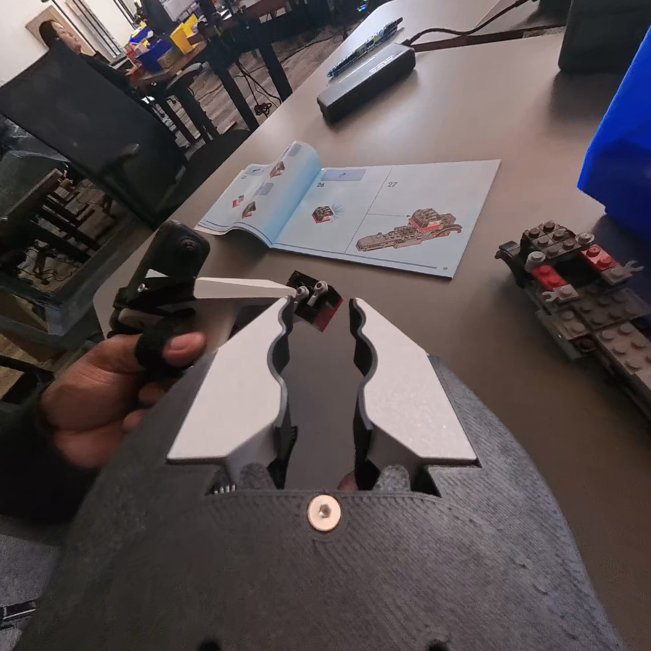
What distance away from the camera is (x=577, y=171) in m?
0.203

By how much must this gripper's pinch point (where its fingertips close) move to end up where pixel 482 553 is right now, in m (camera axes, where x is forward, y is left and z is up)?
(-0.107, -0.028, -0.053)

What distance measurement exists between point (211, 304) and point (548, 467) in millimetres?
203

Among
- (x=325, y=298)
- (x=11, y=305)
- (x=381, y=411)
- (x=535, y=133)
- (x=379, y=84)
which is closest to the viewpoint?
(x=381, y=411)

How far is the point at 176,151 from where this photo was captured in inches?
54.42

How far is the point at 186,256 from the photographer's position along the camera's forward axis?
10.15 inches

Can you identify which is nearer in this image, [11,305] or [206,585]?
[206,585]

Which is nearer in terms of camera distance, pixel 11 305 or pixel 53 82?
pixel 53 82

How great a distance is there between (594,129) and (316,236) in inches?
9.39

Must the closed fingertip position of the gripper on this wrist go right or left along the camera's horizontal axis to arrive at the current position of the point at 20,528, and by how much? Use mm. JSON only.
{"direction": "left", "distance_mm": 223}

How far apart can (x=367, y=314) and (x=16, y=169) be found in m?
1.735

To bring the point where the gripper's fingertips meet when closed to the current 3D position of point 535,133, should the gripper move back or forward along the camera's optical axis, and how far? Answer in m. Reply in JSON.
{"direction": "forward", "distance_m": 0.082}

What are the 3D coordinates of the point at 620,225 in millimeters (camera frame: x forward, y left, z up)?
(174, -188, 64)

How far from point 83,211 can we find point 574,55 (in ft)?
16.964

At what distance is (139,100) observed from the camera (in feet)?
8.349

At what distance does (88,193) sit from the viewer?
4.023m

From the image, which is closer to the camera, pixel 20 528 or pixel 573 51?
pixel 20 528

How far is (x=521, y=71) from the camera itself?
10.90 inches

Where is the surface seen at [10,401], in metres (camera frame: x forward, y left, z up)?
(1.721, 1.985, -0.482)

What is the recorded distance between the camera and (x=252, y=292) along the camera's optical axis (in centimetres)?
16.1

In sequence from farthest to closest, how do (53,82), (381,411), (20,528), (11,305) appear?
(11,305), (53,82), (20,528), (381,411)

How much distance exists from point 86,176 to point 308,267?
53.81 inches

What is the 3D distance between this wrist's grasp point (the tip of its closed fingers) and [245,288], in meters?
0.047

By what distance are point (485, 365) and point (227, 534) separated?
0.168m

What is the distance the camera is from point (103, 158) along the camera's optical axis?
110.2 cm

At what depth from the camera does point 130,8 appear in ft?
14.285

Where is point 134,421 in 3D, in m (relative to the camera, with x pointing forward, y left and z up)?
(0.170, 0.119, -0.060)
